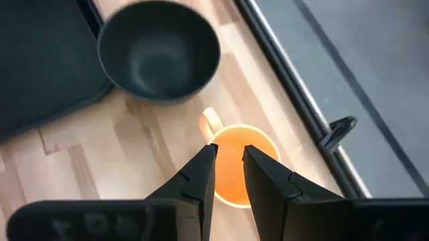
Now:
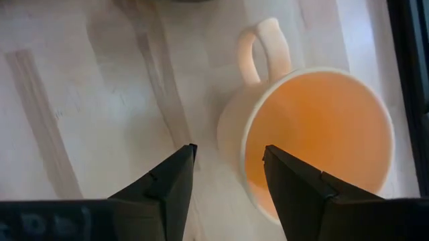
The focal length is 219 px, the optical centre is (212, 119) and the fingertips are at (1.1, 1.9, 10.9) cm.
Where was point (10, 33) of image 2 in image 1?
[70, 136]
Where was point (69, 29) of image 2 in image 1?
[103, 128]
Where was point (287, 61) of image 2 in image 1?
[221, 127]
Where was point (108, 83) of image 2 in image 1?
[127, 156]
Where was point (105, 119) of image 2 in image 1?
[126, 179]
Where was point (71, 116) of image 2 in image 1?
[104, 181]
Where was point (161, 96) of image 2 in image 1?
[160, 159]
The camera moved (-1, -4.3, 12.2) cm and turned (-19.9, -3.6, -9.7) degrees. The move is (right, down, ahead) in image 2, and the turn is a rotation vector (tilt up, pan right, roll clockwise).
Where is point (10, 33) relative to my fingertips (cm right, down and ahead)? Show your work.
In image 1: (70, 136)
Lens distortion: small
Without the rotation = (70, 136) rotated by (19.9, 3.6, 9.7) degrees = (88, 36)
Shift in x = 88 − 10 = 78 px
Pixels from centre = 88 − 212 = -124 px
Depth = (focal length × move right − pixels from centre × move ahead) ÷ shift = (219 × (-1) − (-124) × 12.2) ÷ 78 = (-219 − (-1512.8)) ÷ 78 = 1293.8 ÷ 78 = 16.6 cm
Right of the camera ≈ -15.5 cm
Down from the camera ≈ -6.6 cm
Offset = (right, down, depth) − fingertips = (-15.5, -6.6, 16.6) − (1.1, 1.9, 10.9) = (-16.6, -8.5, 5.7) cm
Between the fingers? no
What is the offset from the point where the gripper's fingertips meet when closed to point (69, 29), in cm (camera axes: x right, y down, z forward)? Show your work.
In image 1: (103, 128)
Lens distortion: small
Without the rotation = (103, 128) rotated by (19.9, 3.6, 9.7) degrees = (120, 32)
Shift in x = 120 − 69 = 51 px
Pixels from centre = 120 − 212 = -92 px
Depth = (focal length × move right − pixels from centre × move ahead) ÷ shift = (219 × (-1) − (-92) × 12.2) ÷ 51 = (-219 − (-1122.4)) ÷ 51 = 903.4 ÷ 51 = 17.7 cm
Right of the camera ≈ -11.8 cm
Down from the camera ≈ -7.4 cm
Offset = (right, down, depth) − fingertips = (-11.8, -7.4, 17.7) − (1.1, 1.9, 10.9) = (-12.9, -9.3, 6.8) cm
Between the fingers? no
